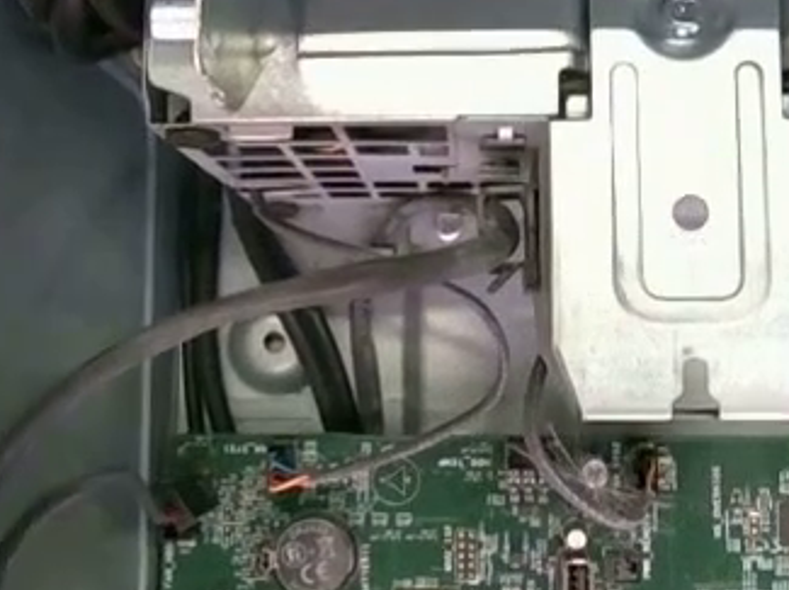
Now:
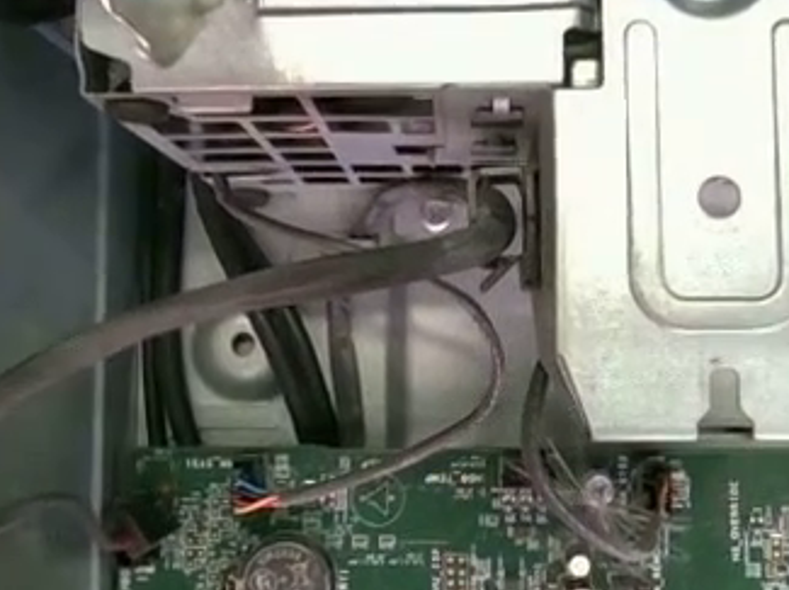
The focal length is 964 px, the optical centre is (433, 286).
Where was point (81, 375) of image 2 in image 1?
[132, 368]
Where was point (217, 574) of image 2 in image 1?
[251, 547]
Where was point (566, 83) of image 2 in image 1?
[561, 115]
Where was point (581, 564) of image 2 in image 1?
[578, 537]
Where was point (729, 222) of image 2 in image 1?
[699, 233]
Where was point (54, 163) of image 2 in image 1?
[111, 181]
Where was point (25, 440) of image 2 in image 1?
[88, 424]
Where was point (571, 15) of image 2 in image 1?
[565, 57]
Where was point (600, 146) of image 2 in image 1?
[590, 169]
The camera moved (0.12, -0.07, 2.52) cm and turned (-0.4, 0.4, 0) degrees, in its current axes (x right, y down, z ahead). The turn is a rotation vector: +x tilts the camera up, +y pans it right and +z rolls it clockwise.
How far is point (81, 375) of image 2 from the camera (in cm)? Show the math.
In image 1: (132, 368)
Lens distortion: small
With the camera's turn undone = (132, 368) rotated by (0.4, -0.4, 0) degrees = (125, 361)
Parallax in x = 125 − 81 = 44 px
Pixels from centre = 125 − 433 = -308 px
Depth = (focal length × move right − pixels from centre × move ahead) / parallax = (964 × 0.12 − (-308) × 2.52) / 44 = (115.68 − (-776.16)) / 44 = 891.84 / 44 = 20.3 cm
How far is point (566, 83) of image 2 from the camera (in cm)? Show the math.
In image 1: (561, 115)
Lens distortion: small
With the camera's turn undone = (561, 115) rotated by (0.4, -0.4, 0) degrees = (554, 108)
Parallax in y = 108 − 83 = 25 px
Pixels from centre = 108 − 286 = -178 px
Depth = (focal length × move down − pixels from centre × move ahead) / parallax = (964 × (-0.07) − (-178) × 2.52) / 25 = (-67.48 − (-448.56)) / 25 = 381.08 / 25 = 15.2 cm
